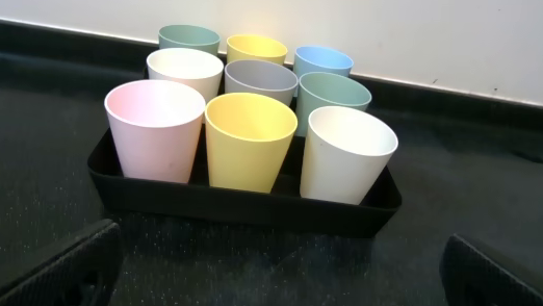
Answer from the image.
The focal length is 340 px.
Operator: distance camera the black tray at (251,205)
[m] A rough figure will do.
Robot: 0.28 meters
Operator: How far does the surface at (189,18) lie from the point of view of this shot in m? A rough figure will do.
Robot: 0.45 meters
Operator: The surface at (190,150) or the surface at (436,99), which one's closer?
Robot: the surface at (190,150)
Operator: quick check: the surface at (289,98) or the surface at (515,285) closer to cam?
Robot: the surface at (515,285)
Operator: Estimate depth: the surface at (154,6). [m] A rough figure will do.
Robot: 0.44 meters
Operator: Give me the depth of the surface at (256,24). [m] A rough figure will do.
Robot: 0.46 meters
